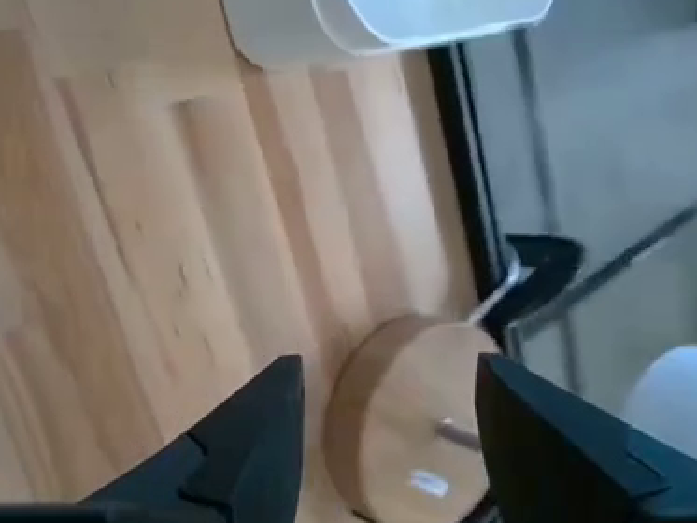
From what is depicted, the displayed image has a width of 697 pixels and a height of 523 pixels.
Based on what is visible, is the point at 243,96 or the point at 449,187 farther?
the point at 449,187

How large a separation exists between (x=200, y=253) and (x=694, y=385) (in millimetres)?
235

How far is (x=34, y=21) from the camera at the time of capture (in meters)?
0.26

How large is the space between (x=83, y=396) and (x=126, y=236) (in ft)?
0.26

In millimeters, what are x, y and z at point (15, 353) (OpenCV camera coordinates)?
(-147, 41, 263)

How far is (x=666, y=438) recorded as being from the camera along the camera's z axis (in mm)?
236

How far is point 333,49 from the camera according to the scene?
0.27m

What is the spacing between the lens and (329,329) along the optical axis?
0.37 meters

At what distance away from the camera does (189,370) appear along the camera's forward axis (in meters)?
0.32

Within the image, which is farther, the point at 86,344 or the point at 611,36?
the point at 611,36

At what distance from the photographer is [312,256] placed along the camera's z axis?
14.25 inches

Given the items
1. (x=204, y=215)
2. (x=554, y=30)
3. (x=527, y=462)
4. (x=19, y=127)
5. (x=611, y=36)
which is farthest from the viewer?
(x=611, y=36)

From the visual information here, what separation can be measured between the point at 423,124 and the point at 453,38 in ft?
0.43

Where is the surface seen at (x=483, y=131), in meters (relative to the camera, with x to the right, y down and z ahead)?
(0.093, -0.090, 0.426)

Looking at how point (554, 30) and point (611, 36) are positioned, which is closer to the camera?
point (554, 30)

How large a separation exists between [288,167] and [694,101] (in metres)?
2.98

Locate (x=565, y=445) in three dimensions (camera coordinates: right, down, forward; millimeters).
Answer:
(26, 22, 73)

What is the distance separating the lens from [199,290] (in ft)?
1.04

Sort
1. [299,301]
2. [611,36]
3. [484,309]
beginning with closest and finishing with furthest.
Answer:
[299,301] < [484,309] < [611,36]

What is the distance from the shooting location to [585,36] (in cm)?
219.3

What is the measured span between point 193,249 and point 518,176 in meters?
1.82

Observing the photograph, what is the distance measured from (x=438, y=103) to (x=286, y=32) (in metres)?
0.17

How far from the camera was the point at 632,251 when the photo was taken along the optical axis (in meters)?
2.52
